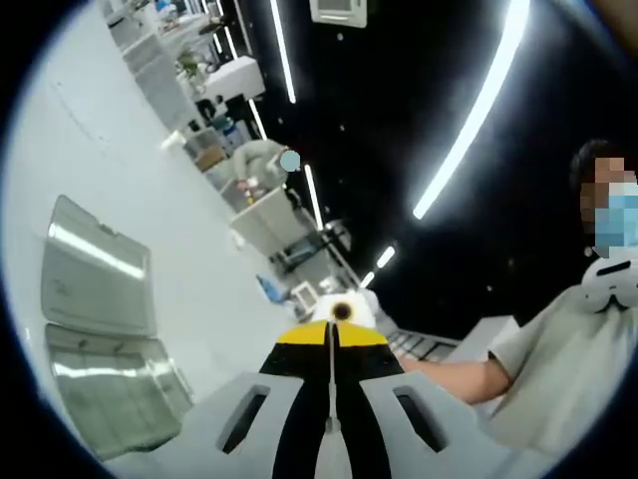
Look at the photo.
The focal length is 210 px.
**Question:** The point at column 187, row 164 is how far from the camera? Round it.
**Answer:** Close to 0.88 meters.

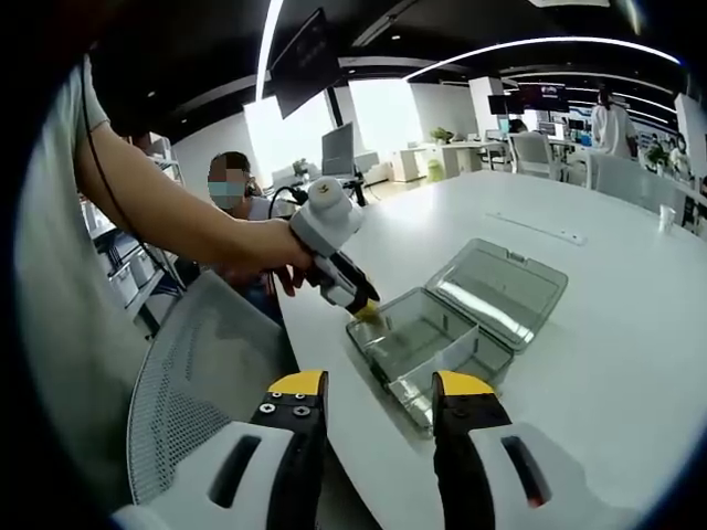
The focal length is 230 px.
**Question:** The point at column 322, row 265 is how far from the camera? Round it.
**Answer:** Close to 0.26 meters.

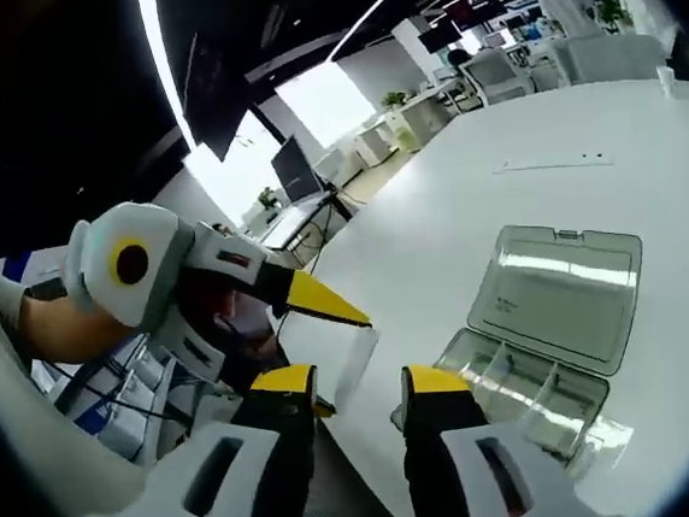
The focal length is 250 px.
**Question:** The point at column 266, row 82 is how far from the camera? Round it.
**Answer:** Close to 3.45 meters.

